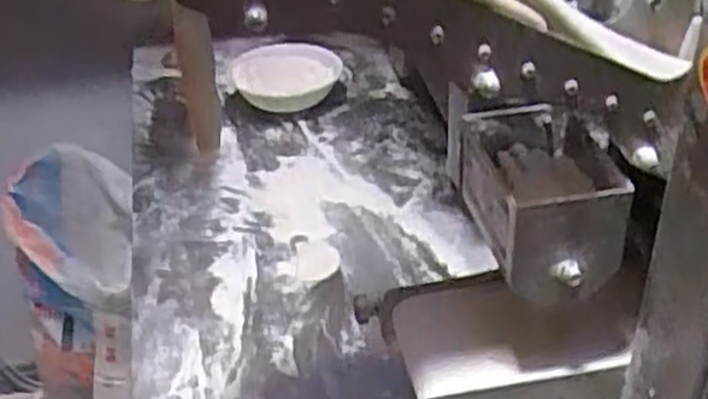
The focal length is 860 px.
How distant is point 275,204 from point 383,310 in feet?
1.11

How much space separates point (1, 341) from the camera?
173.2 centimetres

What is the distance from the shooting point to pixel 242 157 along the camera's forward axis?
1.15m

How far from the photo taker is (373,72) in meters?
1.36

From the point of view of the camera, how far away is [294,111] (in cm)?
123.5

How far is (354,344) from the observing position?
86.9cm

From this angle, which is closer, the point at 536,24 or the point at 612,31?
the point at 536,24

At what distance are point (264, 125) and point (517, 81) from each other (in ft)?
2.36

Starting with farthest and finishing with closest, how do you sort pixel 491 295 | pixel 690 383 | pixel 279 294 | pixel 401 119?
pixel 401 119, pixel 279 294, pixel 491 295, pixel 690 383

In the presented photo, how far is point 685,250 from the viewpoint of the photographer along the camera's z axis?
1.834 ft

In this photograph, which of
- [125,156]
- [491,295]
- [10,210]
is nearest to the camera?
[491,295]

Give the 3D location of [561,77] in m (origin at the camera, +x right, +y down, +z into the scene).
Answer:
(0.127, -0.074, 0.531)

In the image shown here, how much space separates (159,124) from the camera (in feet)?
4.28

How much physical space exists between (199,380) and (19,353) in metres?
1.04

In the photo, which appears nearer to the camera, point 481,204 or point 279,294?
point 481,204

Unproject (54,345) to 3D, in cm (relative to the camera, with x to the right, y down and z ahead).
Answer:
(-51.1, 25.0, 147.8)

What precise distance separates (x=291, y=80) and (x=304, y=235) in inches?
11.34

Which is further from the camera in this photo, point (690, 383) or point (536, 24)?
point (690, 383)

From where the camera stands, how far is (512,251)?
1.998 feet

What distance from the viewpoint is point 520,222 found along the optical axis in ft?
1.93

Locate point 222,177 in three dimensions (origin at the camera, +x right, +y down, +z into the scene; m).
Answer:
(-0.168, -0.027, 1.115)

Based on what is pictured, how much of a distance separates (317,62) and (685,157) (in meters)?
0.77

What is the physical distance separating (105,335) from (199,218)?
492 mm
